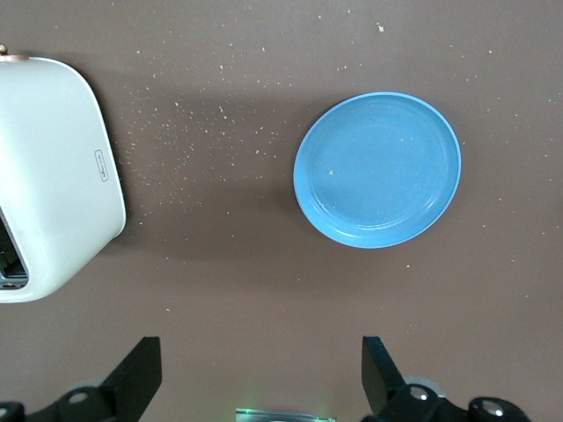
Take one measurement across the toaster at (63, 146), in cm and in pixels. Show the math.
True size ≈ 24.1 cm
Endpoints: (63, 63), (63, 285)
Size in pixels = 285 - 63 = 222 px
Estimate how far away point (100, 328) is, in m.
0.577
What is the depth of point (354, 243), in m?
0.454
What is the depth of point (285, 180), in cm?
44.3
